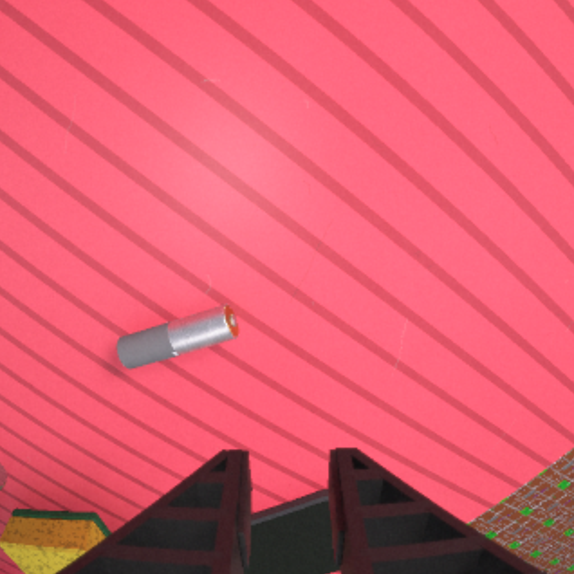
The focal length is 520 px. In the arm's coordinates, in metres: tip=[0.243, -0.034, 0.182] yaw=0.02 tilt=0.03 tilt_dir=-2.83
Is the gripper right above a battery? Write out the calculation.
Battery: pixel (177, 336)
Where the gripper would land: (293, 260)
Offset right in the image: about -0.046 m
Offset up in the image: about -0.026 m
Image right, in the arm's axes = (cos(yaw), sin(yaw)) = (cos(0.02), sin(0.02)) = (1.000, 0.020)
Image up, in the arm's axes = (-sin(yaw), cos(yaw)) = (-0.020, 1.000)
Move = offset right * image right + offset up * image up = -0.046 * (1.000, 0.020) + (-0.026) * (-0.020, 1.000) = (-0.045, -0.027) m
New position = tip + move = (0.243, -0.034) + (-0.045, -0.027) = (0.198, -0.061) m
Length of the move = sqrt((-0.045)^2 + (-0.027)^2) = 0.052 m
Lined up (within 0.02 m)? 0.052 >= 0.02, so no
